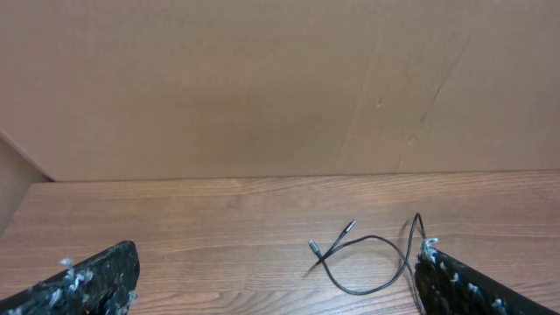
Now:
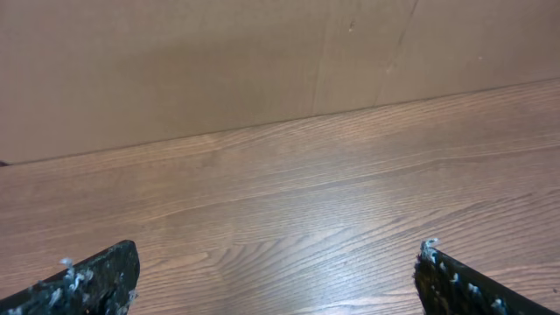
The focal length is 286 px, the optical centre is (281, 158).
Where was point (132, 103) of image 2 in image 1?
[176, 143]
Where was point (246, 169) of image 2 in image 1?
[267, 216]
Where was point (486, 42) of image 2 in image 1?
[504, 129]
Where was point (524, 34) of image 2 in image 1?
[540, 126]
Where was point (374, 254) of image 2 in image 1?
out of view
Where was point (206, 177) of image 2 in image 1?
[228, 218]
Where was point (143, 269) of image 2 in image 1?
[157, 299]
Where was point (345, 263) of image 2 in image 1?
out of view
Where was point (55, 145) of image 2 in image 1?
[100, 170]
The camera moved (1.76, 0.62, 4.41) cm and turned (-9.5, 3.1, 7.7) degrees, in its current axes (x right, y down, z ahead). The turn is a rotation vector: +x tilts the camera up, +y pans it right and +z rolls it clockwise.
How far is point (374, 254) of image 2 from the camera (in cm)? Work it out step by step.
Same point in image 1: out of view, so can't triangulate
Depth ~ 51.3 cm
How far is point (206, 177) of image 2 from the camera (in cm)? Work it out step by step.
Same point in image 1: (228, 218)
Lens distortion: small
With the camera's turn undone = (228, 218) rotated by (9.5, -3.1, -7.7) degrees = (219, 178)
Disparity in x = 219 - 206 = 13 px
Pixels from centre = 219 - 281 = -62 px
Depth = (focal length * move right - pixels from centre * move ahead) / disparity = (286 * 1.76 - (-62) * 4.41) / 13 = (503.36 - (-273.42)) / 13 = 776.78 / 13 = 59.8 cm
